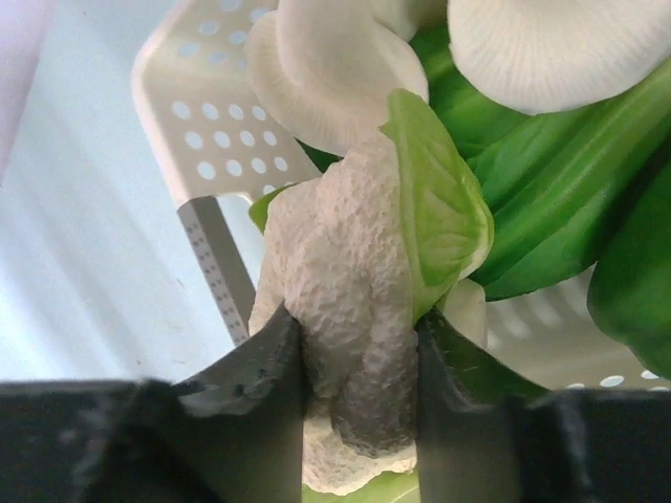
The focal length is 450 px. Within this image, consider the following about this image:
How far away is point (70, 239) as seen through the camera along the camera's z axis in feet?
1.378

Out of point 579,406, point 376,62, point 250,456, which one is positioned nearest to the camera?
point 579,406

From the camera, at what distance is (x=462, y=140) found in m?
0.146

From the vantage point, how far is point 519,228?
5.76 inches

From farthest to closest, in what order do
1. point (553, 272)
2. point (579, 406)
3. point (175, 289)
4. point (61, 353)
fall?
point (61, 353), point (175, 289), point (553, 272), point (579, 406)

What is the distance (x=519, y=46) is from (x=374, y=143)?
42mm

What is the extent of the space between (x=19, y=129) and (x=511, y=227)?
0.457 meters

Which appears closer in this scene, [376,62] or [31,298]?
[376,62]

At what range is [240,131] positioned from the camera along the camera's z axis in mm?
222

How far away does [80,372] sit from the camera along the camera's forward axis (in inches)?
18.06

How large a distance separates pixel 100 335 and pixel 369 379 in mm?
388

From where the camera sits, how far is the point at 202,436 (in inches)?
1.94

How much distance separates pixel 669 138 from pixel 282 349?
0.394 ft

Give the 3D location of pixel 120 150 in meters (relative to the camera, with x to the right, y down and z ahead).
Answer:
(-0.164, -0.077, 0.354)

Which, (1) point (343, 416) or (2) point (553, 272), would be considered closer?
(1) point (343, 416)

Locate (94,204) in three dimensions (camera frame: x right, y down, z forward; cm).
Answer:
(-20.0, -3.9, 38.8)

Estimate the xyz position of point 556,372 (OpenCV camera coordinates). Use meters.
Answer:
(0.097, 0.053, 0.191)

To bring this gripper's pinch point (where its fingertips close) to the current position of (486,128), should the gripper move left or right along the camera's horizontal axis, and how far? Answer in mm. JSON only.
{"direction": "right", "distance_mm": 39}

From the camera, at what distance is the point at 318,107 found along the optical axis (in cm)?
15.1

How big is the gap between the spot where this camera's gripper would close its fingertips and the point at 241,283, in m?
0.065

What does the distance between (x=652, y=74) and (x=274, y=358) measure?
4.71 inches

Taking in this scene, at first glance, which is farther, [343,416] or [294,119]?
[294,119]

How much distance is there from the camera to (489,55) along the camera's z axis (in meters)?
0.110

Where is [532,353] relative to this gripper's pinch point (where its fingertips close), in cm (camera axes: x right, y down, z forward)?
(8.0, 2.9, 5.0)

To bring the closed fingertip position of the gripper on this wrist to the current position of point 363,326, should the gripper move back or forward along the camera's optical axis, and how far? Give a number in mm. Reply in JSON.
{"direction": "back", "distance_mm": 38}

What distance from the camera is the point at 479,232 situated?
4.74 inches

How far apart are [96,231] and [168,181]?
9.30 inches
